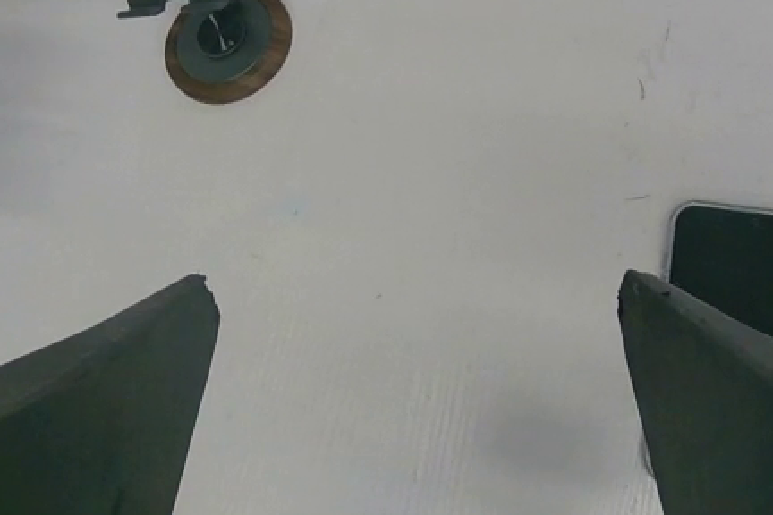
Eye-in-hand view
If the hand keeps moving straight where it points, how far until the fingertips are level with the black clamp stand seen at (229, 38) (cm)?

31 cm

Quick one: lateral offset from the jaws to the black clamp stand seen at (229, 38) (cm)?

left: 13 cm

